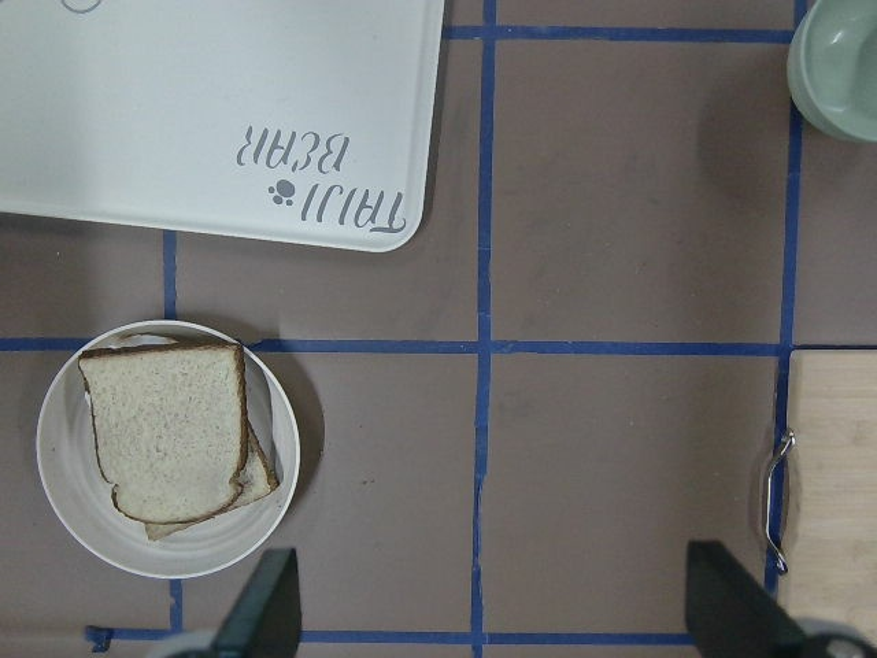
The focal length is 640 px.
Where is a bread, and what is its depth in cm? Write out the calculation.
Pixel: (169, 403)
Endpoints: (159, 346), (173, 522)
Size in pixels = √((173 − 159)² + (522 − 346)²) = 177 px
True size ≈ 13.6 cm
Depth = focal length × true size / size in pixels = 640 × 13.6 / 177 = 49.2 cm
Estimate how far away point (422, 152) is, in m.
0.482
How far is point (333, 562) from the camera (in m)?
0.515
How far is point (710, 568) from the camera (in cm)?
13.2
